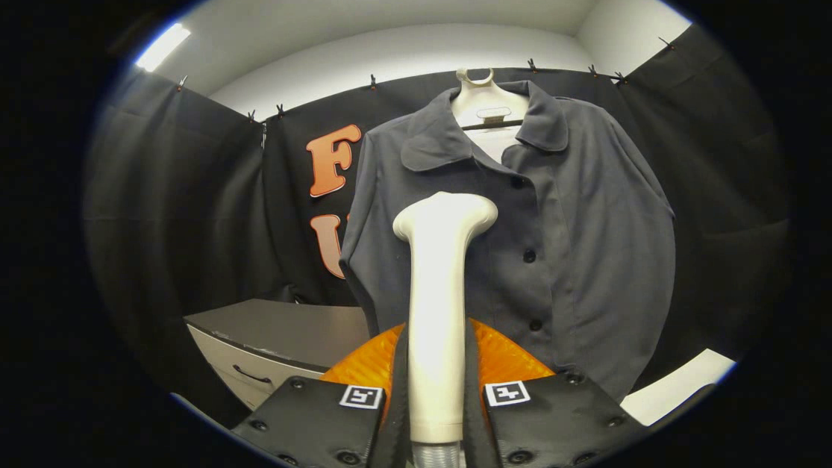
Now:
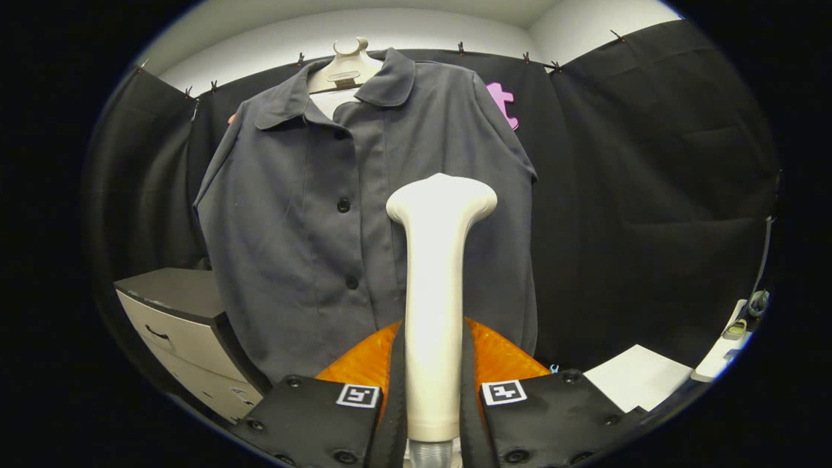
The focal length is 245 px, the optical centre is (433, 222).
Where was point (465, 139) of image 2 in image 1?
[619, 183]
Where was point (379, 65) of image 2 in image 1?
[523, 101]
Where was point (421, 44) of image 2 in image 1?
[490, 62]
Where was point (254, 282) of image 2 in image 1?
hidden
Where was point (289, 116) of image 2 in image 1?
[452, 158]
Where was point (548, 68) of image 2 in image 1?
[613, 79]
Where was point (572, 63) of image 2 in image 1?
[635, 73]
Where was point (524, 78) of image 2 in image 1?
[597, 93]
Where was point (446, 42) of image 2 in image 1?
[511, 57]
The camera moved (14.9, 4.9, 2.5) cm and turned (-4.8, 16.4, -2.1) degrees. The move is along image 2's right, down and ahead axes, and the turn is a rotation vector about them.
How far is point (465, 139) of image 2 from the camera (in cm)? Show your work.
Match in image 1: (619, 183)
Lens distortion: too large to triangulate
Depth ≈ 32.9 cm
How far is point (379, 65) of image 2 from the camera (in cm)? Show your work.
Match in image 1: (523, 101)
Lens distortion: too large to triangulate
Depth ≈ 34.8 cm
